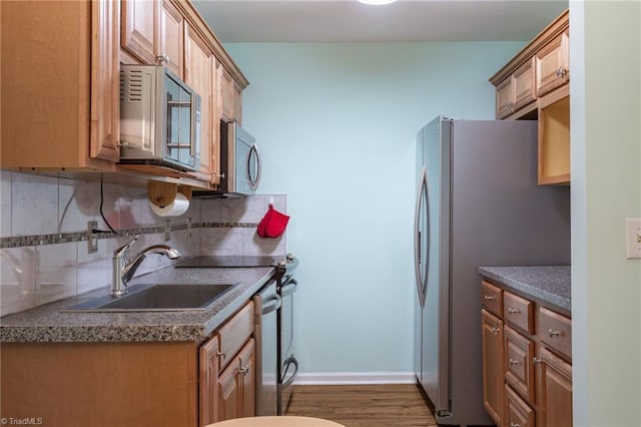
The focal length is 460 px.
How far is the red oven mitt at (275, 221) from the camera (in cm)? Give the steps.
Edge pixels: (276, 208), (259, 237)
True size ≈ 23.5 cm
Size in pixels = √((276 - 259)² + (237 - 208)²) = 34 px
Distance from the camera = focal length · true size / size in pixels = 460 · 23.5 / 34 = 317.9 cm
